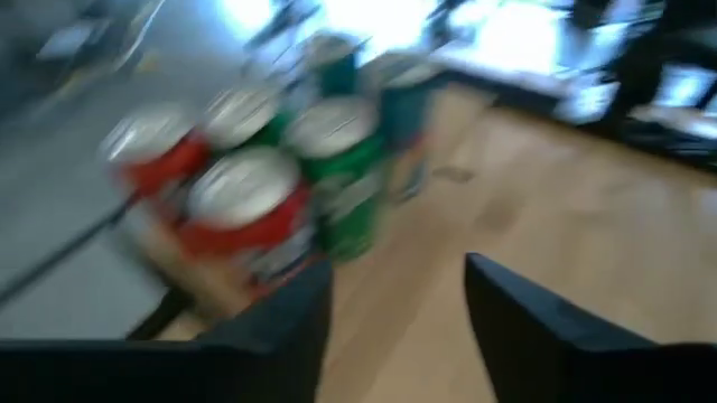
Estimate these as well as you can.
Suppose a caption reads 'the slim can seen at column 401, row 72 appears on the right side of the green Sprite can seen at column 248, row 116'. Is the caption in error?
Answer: No
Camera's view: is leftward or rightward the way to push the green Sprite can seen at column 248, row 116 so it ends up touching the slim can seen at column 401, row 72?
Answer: Rightward
